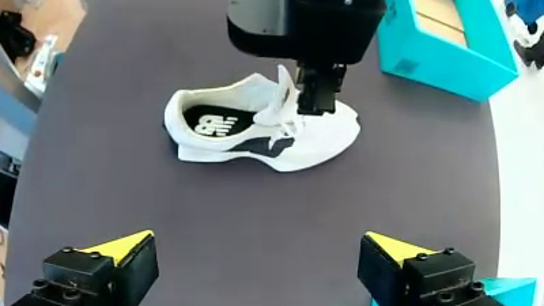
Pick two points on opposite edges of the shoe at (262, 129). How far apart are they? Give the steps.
Actual size ≈ 14.2 cm
Opposite edges: (250, 75), (272, 169)
Size in pixels = √((272 − 250)² + (169 − 75)²) = 97 px
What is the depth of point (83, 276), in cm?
6.3
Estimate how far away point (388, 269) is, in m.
0.084
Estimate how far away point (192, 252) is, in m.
0.388
